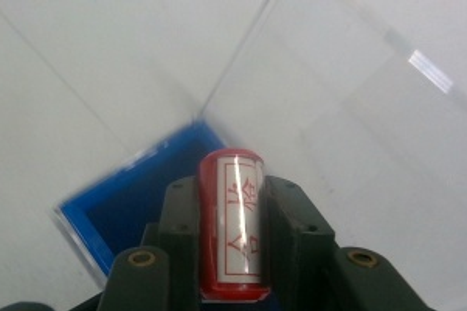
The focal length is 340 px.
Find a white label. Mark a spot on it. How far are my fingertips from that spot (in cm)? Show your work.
Where the fingertips would meet: pixel (227, 205), depth ~ 11.2 cm
White label: pixel (239, 170), depth ~ 9.3 cm
Forward = object depth - fingertip depth = 9.3 - 11.2 = -1.9 cm
Right of the fingertips ~ 0.2 cm
Down from the fingertips ~ -1.1 cm
Distance = sqrt(forward**2 + right**2 + down**2) = sqrt((-1.9)**2 + 0.2**2 + (-1.1)**2) = 2.2 cm
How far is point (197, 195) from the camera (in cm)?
9.6
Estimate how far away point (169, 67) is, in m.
0.206
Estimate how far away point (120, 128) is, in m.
0.187
